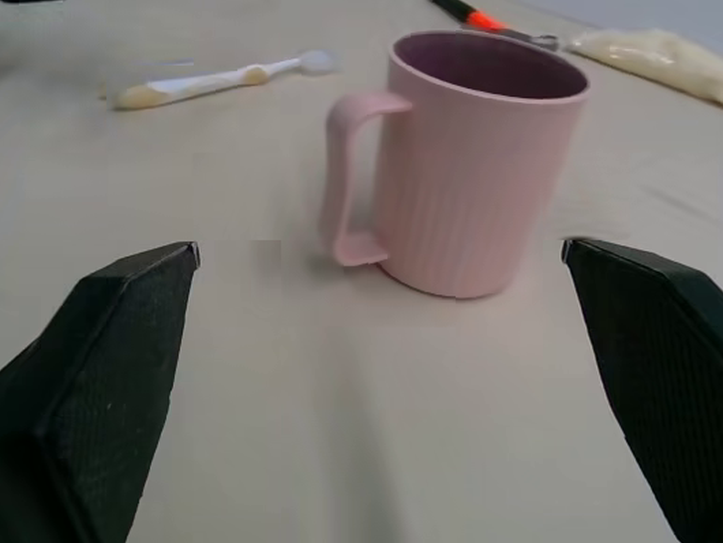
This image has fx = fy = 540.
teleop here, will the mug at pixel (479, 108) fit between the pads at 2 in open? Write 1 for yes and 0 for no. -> 0
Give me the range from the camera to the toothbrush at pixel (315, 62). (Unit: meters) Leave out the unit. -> 0.443
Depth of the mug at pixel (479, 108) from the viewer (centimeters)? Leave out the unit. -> 18.3
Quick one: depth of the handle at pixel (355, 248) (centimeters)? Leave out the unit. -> 23.3
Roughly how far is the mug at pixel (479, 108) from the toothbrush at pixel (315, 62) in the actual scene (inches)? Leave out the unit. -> 11.3
